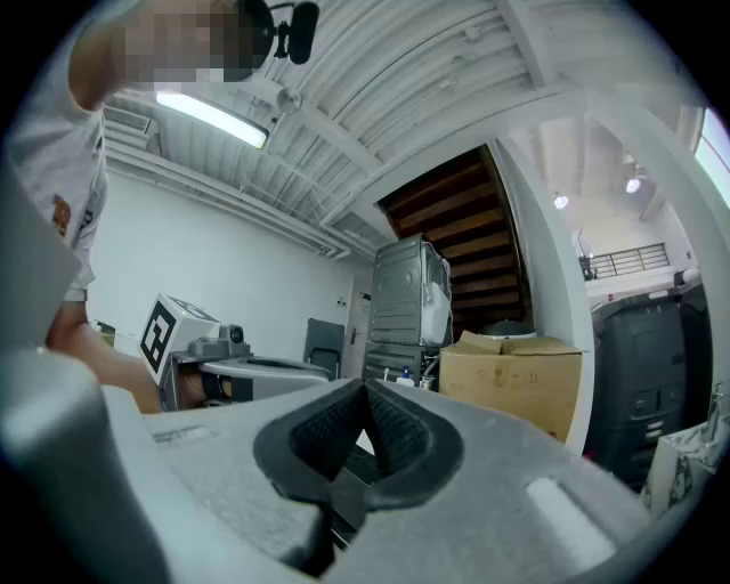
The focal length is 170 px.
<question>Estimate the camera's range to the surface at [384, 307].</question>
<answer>Somewhere near 135.3 cm.</answer>
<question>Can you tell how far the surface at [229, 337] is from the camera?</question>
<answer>I'd estimate 14.2 cm.</answer>
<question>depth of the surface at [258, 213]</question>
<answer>I'd say 196.9 cm.</answer>
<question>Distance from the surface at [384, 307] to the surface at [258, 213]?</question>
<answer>Around 206.6 cm.</answer>
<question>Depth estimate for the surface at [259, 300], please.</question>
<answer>I'd say 210.4 cm.</answer>
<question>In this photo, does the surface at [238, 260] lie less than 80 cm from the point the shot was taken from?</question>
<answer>No</answer>
